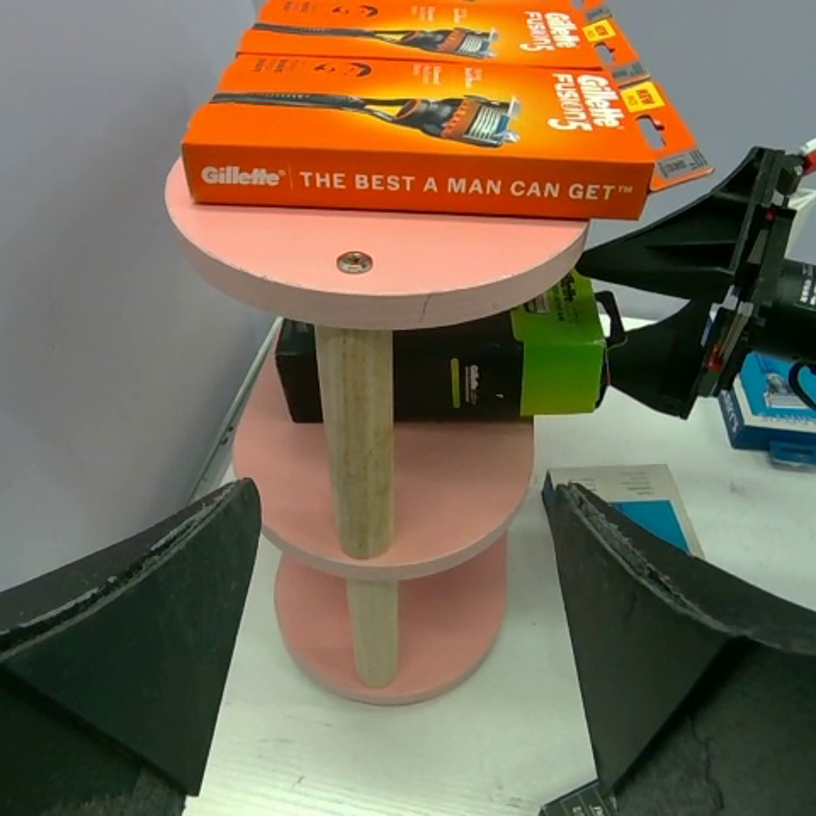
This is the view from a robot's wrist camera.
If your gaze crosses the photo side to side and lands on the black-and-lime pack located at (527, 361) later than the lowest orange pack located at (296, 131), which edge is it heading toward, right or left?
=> Right.
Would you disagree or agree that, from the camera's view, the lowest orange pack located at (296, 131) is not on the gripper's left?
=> Disagree.
